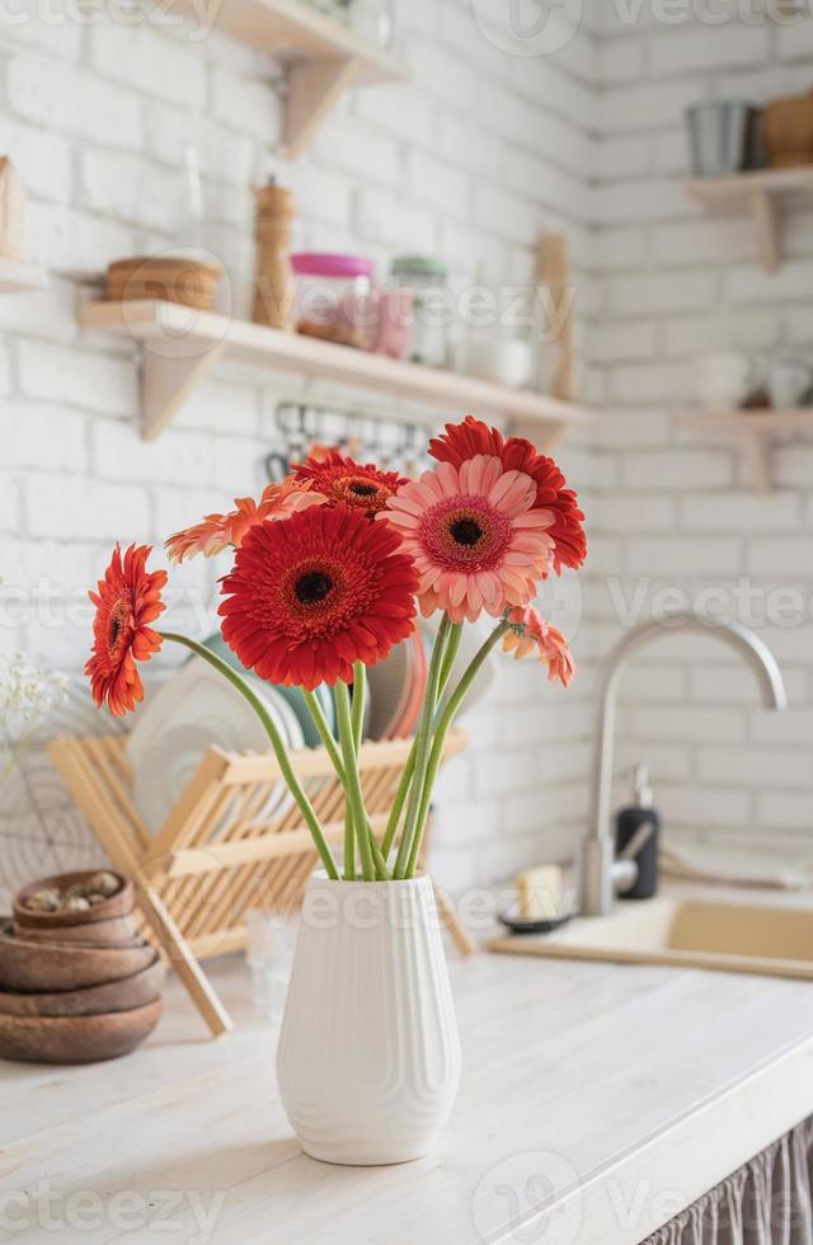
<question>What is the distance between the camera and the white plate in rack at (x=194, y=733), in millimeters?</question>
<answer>I'd say 2450 millimeters.</answer>
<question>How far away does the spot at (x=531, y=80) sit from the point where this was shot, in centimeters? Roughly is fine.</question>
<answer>Roughly 336 centimeters from the viewpoint.</answer>
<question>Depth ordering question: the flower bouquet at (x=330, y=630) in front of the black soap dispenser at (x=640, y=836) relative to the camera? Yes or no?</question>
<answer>yes</answer>
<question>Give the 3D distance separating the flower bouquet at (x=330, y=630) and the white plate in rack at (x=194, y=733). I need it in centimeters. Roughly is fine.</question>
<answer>Straight line: 62 centimeters.</answer>
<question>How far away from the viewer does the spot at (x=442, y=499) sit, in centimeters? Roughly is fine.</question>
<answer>About 192 centimeters.</answer>
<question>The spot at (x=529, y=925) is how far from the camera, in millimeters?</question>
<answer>About 2785 millimeters.</answer>
